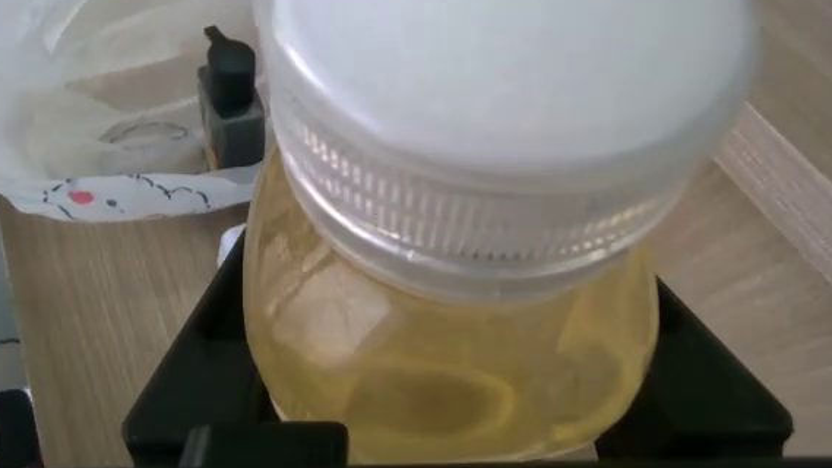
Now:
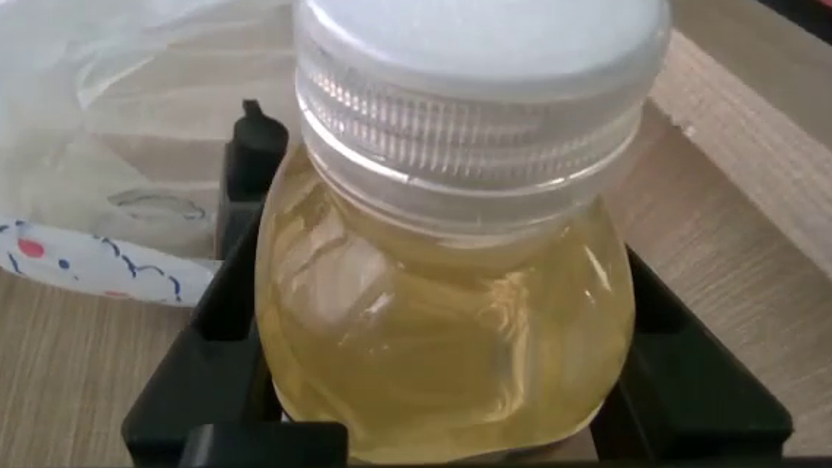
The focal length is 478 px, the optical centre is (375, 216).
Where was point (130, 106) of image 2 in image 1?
[84, 47]
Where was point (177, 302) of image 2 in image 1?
[206, 209]
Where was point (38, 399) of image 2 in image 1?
[125, 306]
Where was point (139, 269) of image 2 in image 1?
[172, 192]
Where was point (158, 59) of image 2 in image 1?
out of view
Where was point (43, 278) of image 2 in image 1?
[93, 218]
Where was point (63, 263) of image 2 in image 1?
[111, 202]
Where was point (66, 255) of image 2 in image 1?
[111, 195]
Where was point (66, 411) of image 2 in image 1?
[150, 308]
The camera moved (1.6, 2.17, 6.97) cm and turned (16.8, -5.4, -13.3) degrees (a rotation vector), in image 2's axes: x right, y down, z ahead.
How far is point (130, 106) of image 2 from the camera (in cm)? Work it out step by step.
Same point in image 1: (84, 47)
Lens distortion: small
Corrected for the turn = (84, 47) rotated by (-16.8, 5.4, 13.3) degrees = (186, 147)
Parallax in x = 186 - 130 = 56 px
Pixels from centre = 186 - 375 = -189 px
Depth = (focal length * move right - pixels from centre * move ahead) / parallax = (478 * 1.6 - (-189) * 6.97) / 56 = (764.8 - (-1317.33)) / 56 = 2082.13 / 56 = 37.2 cm
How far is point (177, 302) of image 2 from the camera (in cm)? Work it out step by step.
Same point in image 1: (206, 209)
Lens distortion: small
Corrected for the turn = (206, 209) rotated by (-16.8, 5.4, 13.3) degrees = (241, 315)
Parallax in x = 241 - 177 = 64 px
Pixels from centre = 241 - 375 = -134 px
Depth = (focal length * move right - pixels from centre * move ahead) / parallax = (478 * 1.6 - (-134) * 6.97) / 64 = (764.8 - (-933.98)) / 64 = 1698.78 / 64 = 26.5 cm
